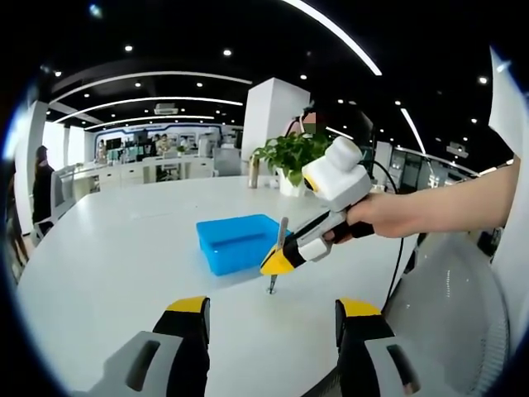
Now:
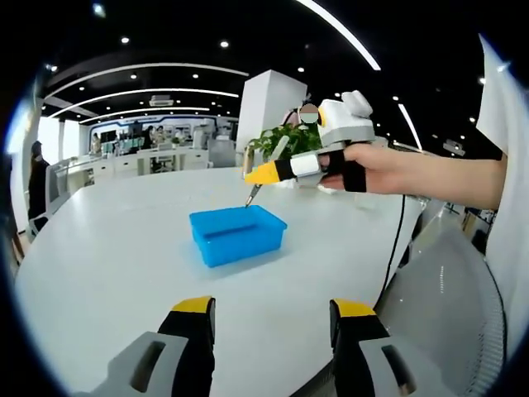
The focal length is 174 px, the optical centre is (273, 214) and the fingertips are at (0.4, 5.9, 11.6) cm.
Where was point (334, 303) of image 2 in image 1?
[340, 303]
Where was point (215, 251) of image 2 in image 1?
[222, 259]
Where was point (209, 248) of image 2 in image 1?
[216, 257]
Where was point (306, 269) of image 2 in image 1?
[312, 276]
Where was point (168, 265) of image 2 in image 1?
[175, 273]
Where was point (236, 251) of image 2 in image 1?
[243, 260]
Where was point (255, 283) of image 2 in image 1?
[262, 291]
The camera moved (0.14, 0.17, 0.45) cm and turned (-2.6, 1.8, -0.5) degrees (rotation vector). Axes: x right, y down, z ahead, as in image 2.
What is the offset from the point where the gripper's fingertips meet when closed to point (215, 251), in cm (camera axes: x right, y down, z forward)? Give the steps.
In image 1: (222, 259)
Lens distortion: small
Corrected for the turn = (222, 259) rotated by (2.6, -1.8, 0.5) degrees = (216, 251)
Parallax in x = 216 − 215 = 1 px, too small to triangulate
Depth ≈ 26.2 cm
Right of the camera ≈ -9.3 cm
Down from the camera ≈ 5.8 cm
Offset = (right, down, depth) − fingertips = (-9.3, 5.8, 26.2) − (0.4, 5.9, 11.6) = (-9.7, -0.1, 14.6) cm
Between the fingers? no
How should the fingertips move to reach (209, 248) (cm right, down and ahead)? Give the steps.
In image 1: (216, 257)
Lens distortion: small
Corrected for the turn = (216, 257) rotated by (2.6, -1.8, 0.5) degrees = (210, 249)
Parallax in x = 210 − 209 = 1 px, too small to triangulate
Depth ≈ 25.2 cm
Right of the camera ≈ -9.9 cm
Down from the camera ≈ 5.2 cm
Offset = (right, down, depth) − fingertips = (-9.9, 5.2, 25.2) − (0.4, 5.9, 11.6) = (-10.3, -0.7, 13.6) cm
Between the fingers? no
